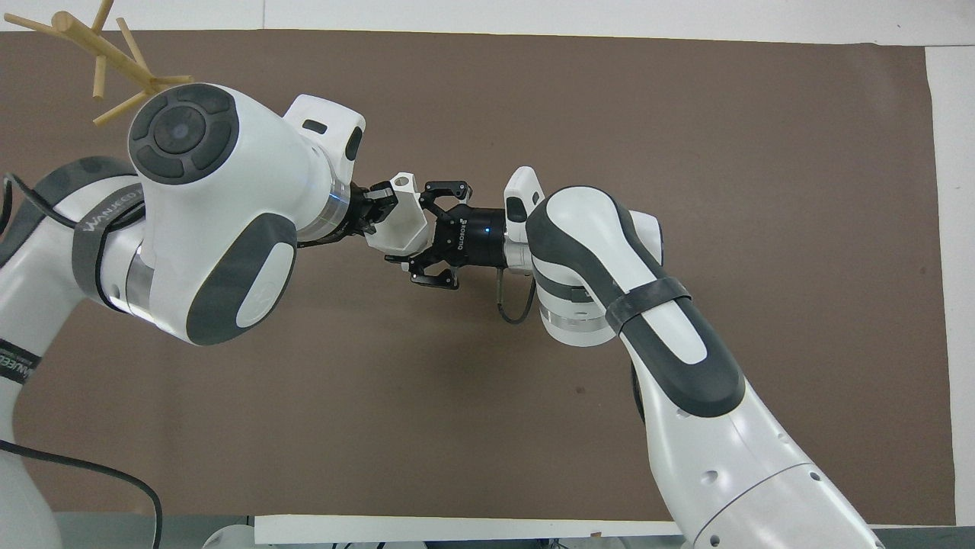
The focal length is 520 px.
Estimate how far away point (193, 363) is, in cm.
83.8
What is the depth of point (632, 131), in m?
0.879
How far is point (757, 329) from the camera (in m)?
0.845
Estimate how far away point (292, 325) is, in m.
0.846
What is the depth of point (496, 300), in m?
0.860
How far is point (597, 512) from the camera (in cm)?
81.7
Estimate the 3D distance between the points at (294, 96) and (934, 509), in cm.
123.4
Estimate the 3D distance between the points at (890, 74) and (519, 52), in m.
0.630
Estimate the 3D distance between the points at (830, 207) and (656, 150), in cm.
30.4
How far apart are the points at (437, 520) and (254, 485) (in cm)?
29.4
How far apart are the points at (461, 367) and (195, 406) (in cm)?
42.8
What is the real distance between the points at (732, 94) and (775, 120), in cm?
8.4
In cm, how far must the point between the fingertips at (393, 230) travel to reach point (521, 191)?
21.0
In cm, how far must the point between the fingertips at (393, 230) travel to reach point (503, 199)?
23.0
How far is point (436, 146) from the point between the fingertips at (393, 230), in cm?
23.0
